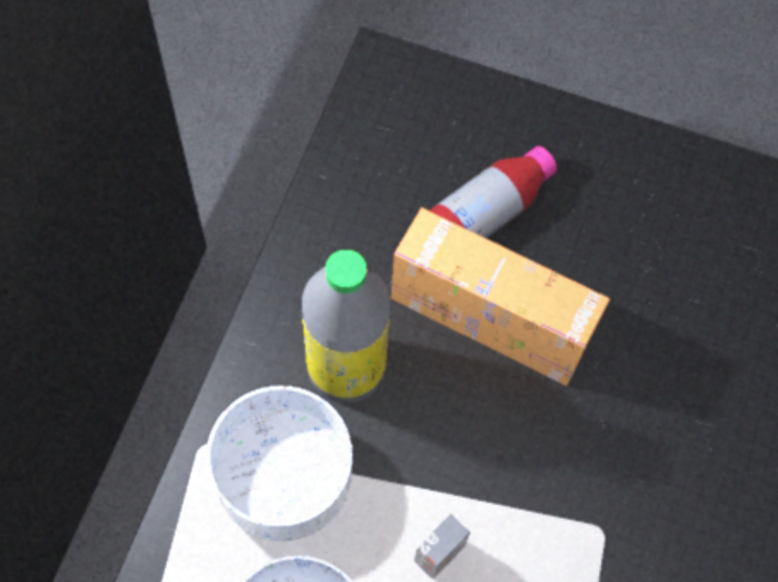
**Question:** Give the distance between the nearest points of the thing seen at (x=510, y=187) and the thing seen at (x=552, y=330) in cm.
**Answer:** 0.6 cm

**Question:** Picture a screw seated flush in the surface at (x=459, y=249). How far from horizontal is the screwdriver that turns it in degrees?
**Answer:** 90°

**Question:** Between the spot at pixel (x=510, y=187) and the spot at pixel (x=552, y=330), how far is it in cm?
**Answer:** 16.5 cm

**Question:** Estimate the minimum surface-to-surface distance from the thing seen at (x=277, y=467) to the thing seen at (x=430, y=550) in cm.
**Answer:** 7.6 cm

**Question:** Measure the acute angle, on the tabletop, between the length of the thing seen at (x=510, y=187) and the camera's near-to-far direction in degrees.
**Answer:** 47°

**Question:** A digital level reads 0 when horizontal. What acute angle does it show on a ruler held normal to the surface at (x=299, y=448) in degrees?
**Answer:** 90°

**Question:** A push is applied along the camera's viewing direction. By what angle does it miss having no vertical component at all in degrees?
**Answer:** 66°

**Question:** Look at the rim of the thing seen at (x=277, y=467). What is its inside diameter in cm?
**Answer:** 11.5 cm

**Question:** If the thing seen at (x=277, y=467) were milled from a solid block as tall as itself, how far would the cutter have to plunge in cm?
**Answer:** 5.3 cm

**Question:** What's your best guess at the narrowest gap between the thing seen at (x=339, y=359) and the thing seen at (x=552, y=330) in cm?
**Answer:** 4.3 cm

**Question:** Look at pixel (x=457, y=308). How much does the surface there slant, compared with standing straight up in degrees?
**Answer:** 0°

